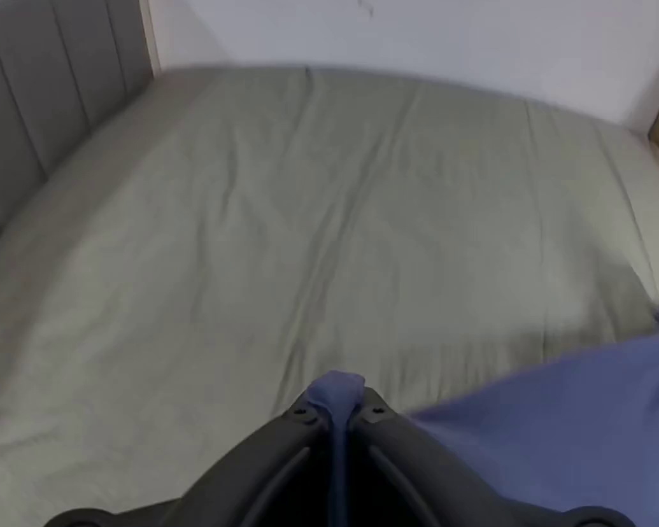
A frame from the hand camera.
need distance the point at [510, 235] to the point at [351, 23]
1. 36 centimetres
2. 20 centimetres
3. 65 centimetres
4. 11 centimetres
Answer:
3
Quick one: depth of the point at [201, 139]?
1. 43 centimetres
2. 84 centimetres
3. 60 centimetres
Answer:
3
Has the point at [351, 23] got more than 40 centimetres of space between it and the camera?
1. Yes
2. No
Answer:
1
Depth-wise, which is further back, the point at [358, 236] or the point at [239, 388]?
1. the point at [239, 388]
2. the point at [358, 236]
Answer:
2
What's the camera depth reading for the point at [111, 317]?
1. 19 centimetres
2. 37 centimetres
3. 10 centimetres
Answer:
2
how far the point at [239, 388] from the point at [149, 132]
1. 54 centimetres
2. 29 centimetres
Answer:
1
